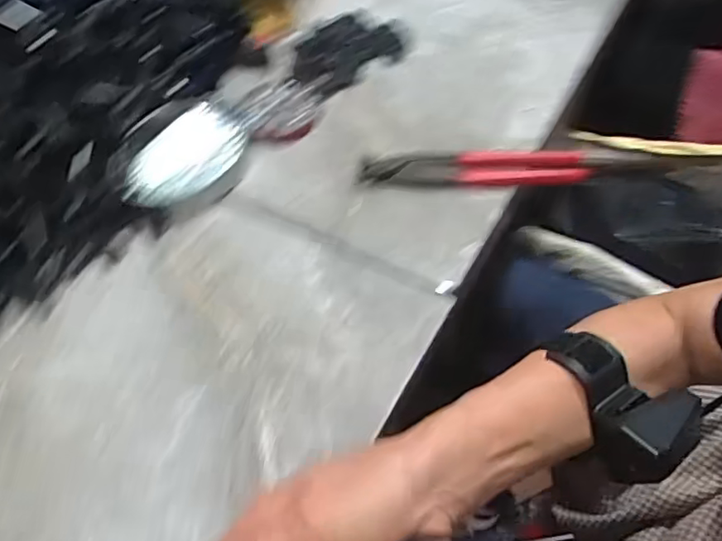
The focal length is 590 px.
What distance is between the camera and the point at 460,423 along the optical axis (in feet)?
0.995

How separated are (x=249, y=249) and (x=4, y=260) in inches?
7.64

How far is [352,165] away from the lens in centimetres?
54.4

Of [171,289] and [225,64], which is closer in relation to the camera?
[171,289]

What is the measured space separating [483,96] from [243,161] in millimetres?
251

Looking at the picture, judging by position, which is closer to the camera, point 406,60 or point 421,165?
point 421,165

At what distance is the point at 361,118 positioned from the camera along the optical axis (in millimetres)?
585

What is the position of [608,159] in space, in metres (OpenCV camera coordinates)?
(0.312, -0.140, 0.746)

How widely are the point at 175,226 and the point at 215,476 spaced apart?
0.225 m

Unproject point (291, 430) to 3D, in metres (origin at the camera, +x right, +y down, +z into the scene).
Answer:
(-0.048, 0.109, 0.405)

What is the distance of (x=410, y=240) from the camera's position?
1.638 ft

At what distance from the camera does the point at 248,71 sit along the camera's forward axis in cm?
63.0

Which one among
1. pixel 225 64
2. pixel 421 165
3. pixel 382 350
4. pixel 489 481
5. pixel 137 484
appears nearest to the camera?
pixel 489 481

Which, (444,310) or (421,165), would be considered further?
(421,165)

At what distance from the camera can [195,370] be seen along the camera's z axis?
1.431 feet

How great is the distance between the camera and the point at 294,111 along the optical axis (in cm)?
59.3

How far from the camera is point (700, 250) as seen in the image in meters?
0.671

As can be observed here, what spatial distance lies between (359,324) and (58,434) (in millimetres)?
221

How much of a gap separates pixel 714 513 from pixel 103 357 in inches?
19.60

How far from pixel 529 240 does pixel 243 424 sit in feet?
1.545

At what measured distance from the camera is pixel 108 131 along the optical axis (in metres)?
0.544

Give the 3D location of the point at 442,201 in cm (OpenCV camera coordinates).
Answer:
(7.2, -6.1, 52.2)

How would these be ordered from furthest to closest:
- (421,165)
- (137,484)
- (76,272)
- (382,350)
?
(421,165)
(76,272)
(382,350)
(137,484)
